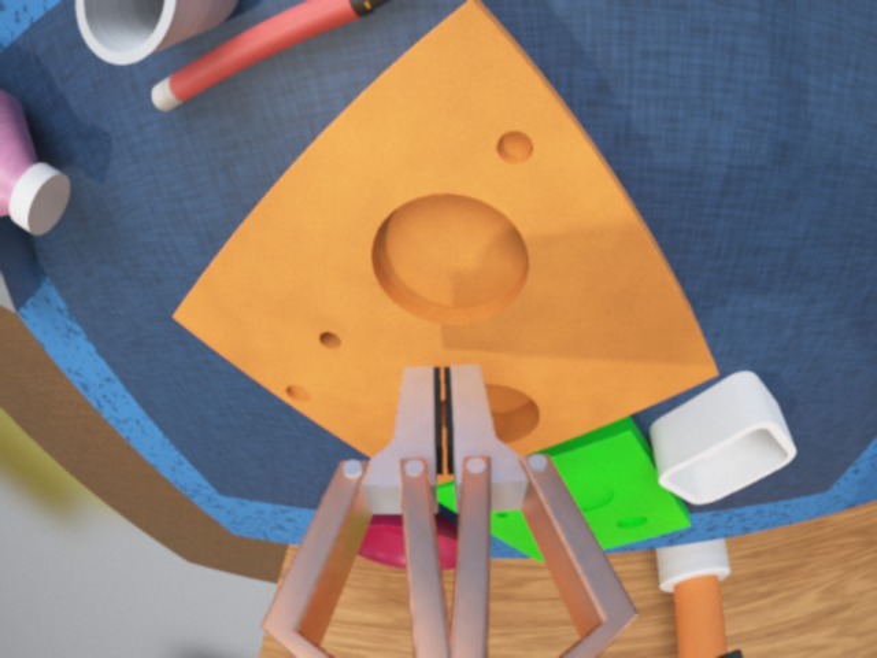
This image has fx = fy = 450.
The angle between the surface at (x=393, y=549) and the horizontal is 51°.
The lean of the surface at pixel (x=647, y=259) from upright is 90°.
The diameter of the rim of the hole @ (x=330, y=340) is 0.3 inches.
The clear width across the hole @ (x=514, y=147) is 0.4 inches.
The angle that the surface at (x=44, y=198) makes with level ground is 90°.
